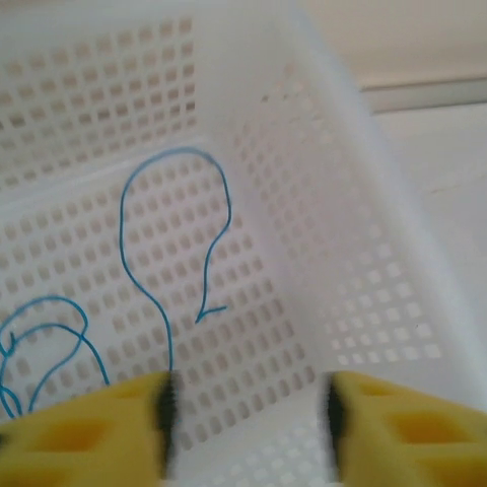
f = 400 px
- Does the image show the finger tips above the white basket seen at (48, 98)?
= no
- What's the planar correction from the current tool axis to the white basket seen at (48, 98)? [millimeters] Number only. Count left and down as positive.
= (101, -51)
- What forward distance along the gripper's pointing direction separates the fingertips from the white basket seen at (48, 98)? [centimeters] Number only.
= 14.0
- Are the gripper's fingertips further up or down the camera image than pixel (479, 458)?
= up
